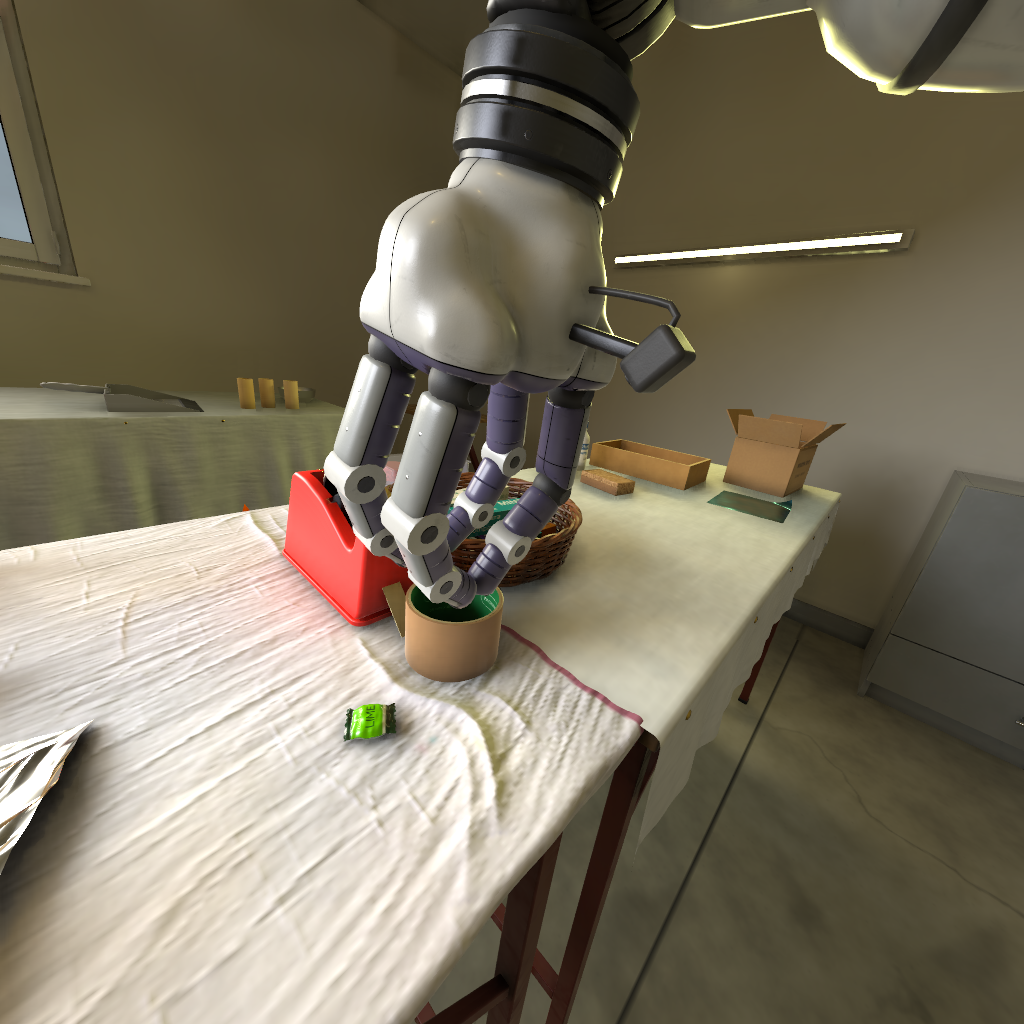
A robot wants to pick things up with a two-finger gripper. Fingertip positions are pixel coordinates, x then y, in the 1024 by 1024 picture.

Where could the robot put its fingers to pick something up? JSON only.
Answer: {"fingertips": [[335, 731], [404, 720]]}

